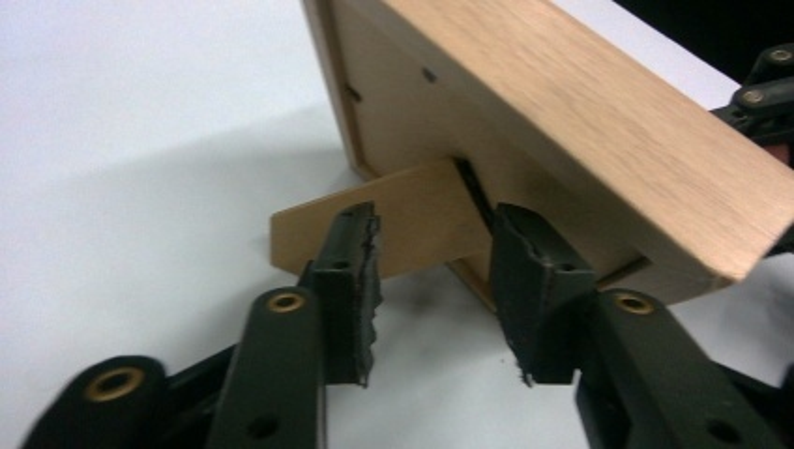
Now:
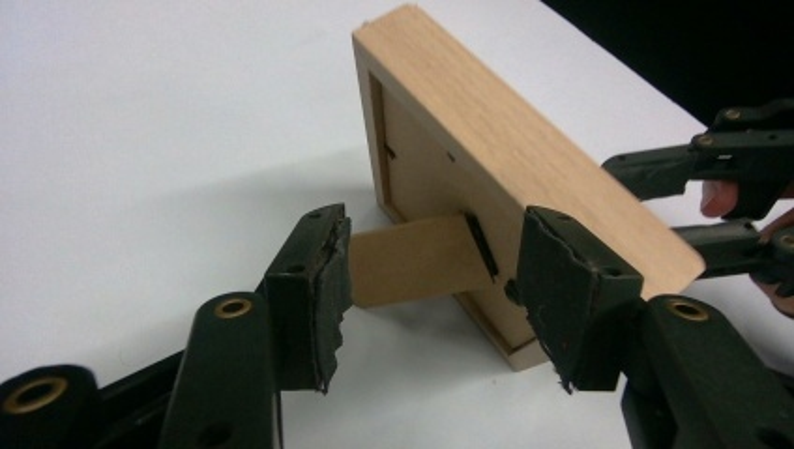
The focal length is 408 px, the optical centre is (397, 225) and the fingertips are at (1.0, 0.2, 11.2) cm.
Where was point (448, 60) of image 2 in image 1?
out of view
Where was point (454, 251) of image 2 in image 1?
[443, 209]
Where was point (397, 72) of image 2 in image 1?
out of view
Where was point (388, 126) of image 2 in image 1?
[348, 60]
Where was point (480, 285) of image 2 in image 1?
[478, 248]
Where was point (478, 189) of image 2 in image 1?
[470, 118]
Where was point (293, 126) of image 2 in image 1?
[242, 83]
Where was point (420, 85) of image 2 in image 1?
out of view
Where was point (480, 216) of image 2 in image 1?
[473, 157]
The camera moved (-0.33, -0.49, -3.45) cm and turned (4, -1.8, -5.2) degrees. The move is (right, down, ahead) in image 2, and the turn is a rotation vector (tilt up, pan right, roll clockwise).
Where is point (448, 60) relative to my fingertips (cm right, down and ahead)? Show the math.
In image 1: out of view, so can't triangulate
Estimated depth ≈ 13.2 cm
Right of the camera = (x − centre x) × depth / focal length = (448 − 397) × 13.2 / 408 = 1.6 cm
Down from the camera = (y − centre y) × depth / focal length = (60 − 225) × 13.2 / 408 = -5.3 cm
From the fingertips = (right, down, depth) − fingertips = (1.6, -5.3, 13.2) − (1.0, 0.2, 11.2) = (0.6, -5.5, 2.0) cm
Would the fingertips close on that exact spot? no
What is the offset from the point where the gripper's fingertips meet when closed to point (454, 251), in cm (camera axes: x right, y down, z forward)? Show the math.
In image 1: (443, 209)
Lens distortion: small
Without the rotation = (443, 209) rotated by (-4, 1.8, 5.2) degrees = (456, 242)
Shift in y = 242 − 251 = -9 px, too small to triangulate
Estimated depth ≈ 15.7 cm
Right of the camera = (x − centre x) × depth / focal length = (454 − 397) × 15.7 / 408 = 2.2 cm
Down from the camera = (y − centre y) × depth / focal length = (251 − 225) × 15.7 / 408 = 1.0 cm
From the fingertips = (right, down, depth) − fingertips = (2.2, 1.0, 15.7) − (1.0, 0.2, 11.2) = (1.2, 0.8, 4.5) cm
Would the fingertips close on that exact spot? no
